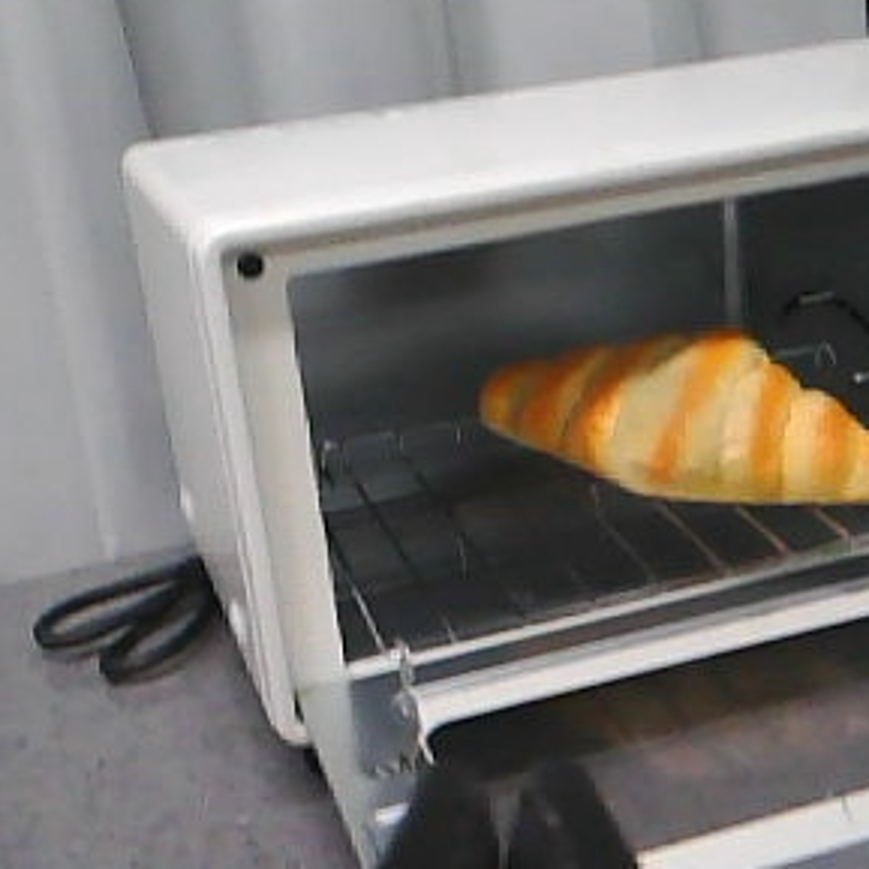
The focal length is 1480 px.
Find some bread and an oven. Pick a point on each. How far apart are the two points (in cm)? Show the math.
Bread: pixel (675, 416), depth ≈ 49.7 cm
Oven: pixel (855, 711), depth ≈ 52.1 cm
Difference in the image plane ≈ 12.2 cm
Depth difference = 52.1 − 49.7 = 2.4 cm
Distance = √(difference in the image plane² + depth difference²) = √(12.2² + 2.4²) = 12.4 cm
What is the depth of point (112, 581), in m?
0.65
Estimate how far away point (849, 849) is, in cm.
40.1
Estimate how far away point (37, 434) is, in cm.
68.5
